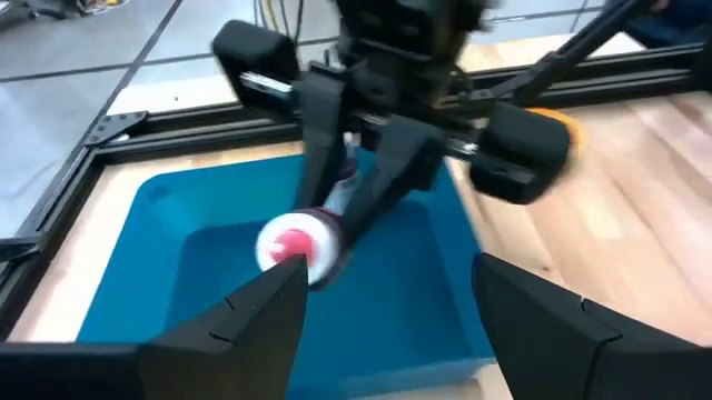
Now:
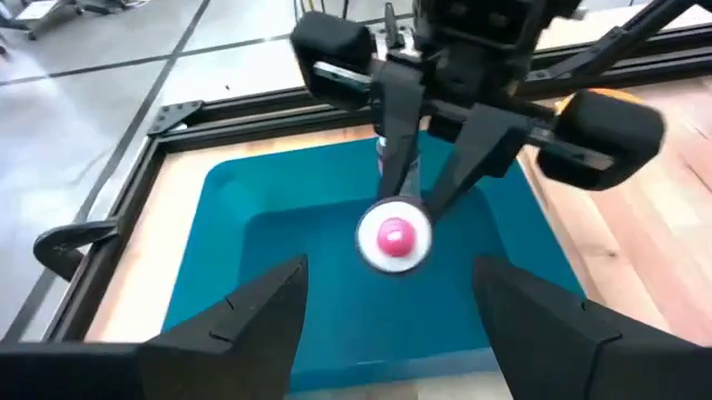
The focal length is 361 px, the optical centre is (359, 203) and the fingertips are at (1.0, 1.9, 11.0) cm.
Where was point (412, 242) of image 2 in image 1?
[312, 253]
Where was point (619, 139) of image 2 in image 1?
[531, 151]
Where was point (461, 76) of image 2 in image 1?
[379, 86]
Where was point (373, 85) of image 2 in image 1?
[291, 94]
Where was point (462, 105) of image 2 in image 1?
[384, 116]
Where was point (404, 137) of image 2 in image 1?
[322, 147]
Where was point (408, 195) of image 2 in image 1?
[327, 208]
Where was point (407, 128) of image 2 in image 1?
[326, 138]
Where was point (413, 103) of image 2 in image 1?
[331, 113]
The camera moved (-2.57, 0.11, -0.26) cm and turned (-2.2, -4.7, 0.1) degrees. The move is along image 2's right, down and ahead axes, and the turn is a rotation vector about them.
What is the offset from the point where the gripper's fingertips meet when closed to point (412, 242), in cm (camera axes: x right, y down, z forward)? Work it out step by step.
In image 1: (312, 253)
Lens distortion: small
Corrected for the turn = (312, 253) rotated by (2.2, 4.7, -0.1) degrees = (342, 239)
Disparity in x = 342 - 412 = -70 px
Pixels from centre = 342 - 359 = -17 px
Depth = (focal length · move right - pixels from centre · move ahead) / disparity = (361 · (-2.57) - (-17) · (-0.26)) / (-70) = (-927.77 - 4.42) / (-70) = -932.19 / (-70) = 13.3 cm
Right of the camera = (x - centre x) · depth / focal length = (412 - 359) · 13.3 / 361 = 2.0 cm
Down from the camera = (y - centre y) · depth / focal length = (242 - 203) · 13.3 / 361 = 1.4 cm
From the fingertips = (right, down, depth) - fingertips = (2.0, 1.4, 13.3) - (1.0, 1.9, 11.0) = (1.0, -0.5, 2.3) cm
Between the fingers? no
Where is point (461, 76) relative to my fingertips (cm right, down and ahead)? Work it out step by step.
In image 1: (379, 86)
Lens distortion: small
Corrected for the turn = (379, 86) rotated by (2.2, 4.7, -0.1) degrees = (409, 69)
Disparity in x = 409 - 461 = -52 px
Pixels from centre = 409 - 359 = 50 px
Depth = (focal length · move right - pixels from centre · move ahead) / disparity = (361 · (-2.57) - 50 · (-0.26)) / (-52) = (-927.77 - (-13)) / (-52) = -914.77 / (-52) = 17.6 cm
Right of the camera = (x - centre x) · depth / focal length = (461 - 359) · 17.6 / 361 = 5.0 cm
Down from the camera = (y - centre y) · depth / focal length = (76 - 203) · 17.6 / 361 = -6.2 cm
From the fingertips = (right, down, depth) - fingertips = (5.0, -6.2, 17.6) - (1.0, 1.9, 11.0) = (4.0, -8.1, 6.6) cm
Between the fingers? no
